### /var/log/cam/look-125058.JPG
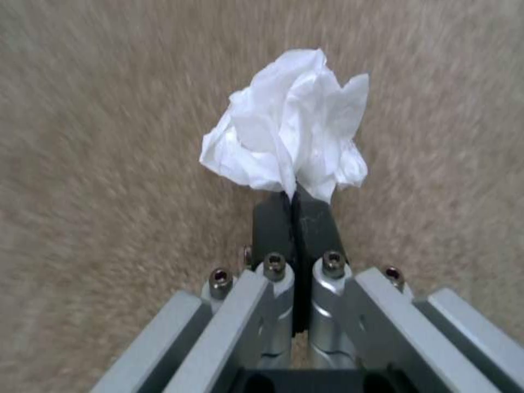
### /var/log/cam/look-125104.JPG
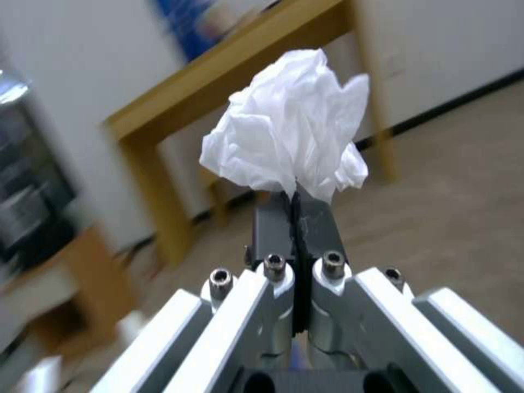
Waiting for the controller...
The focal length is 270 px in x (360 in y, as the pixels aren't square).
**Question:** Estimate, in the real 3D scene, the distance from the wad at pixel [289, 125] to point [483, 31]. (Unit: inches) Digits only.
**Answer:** 68.4

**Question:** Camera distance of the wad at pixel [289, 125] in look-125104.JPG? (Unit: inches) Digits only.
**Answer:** 5.1

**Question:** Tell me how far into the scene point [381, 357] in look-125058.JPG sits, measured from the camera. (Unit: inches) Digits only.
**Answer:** 2.8

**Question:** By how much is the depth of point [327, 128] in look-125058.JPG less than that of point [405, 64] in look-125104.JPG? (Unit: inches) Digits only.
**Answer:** 52.1

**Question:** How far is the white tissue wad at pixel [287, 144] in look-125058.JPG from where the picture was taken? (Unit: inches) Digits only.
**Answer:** 5.0

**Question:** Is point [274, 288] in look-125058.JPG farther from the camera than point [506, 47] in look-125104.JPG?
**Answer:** No.

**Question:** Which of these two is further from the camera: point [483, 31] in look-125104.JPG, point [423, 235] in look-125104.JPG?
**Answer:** point [483, 31] in look-125104.JPG

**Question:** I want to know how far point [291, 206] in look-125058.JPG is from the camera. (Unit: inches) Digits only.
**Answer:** 4.9

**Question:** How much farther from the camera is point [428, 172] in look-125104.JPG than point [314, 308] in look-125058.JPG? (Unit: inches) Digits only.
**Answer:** 42.6

